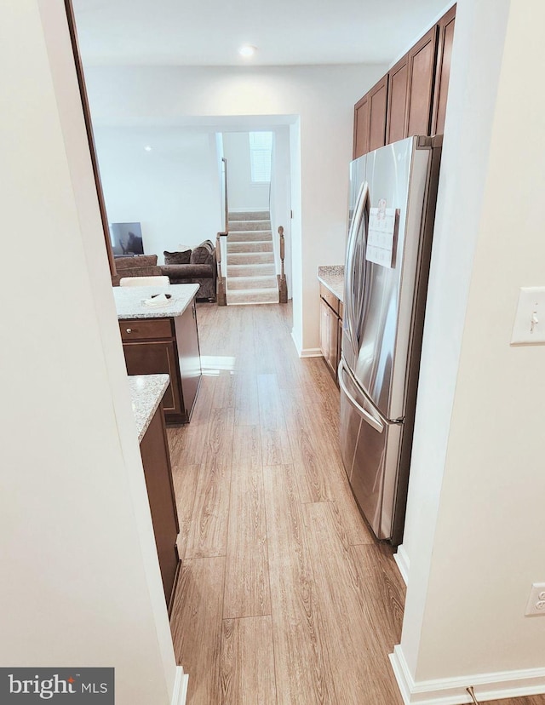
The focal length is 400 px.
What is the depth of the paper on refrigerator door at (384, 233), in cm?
158.4
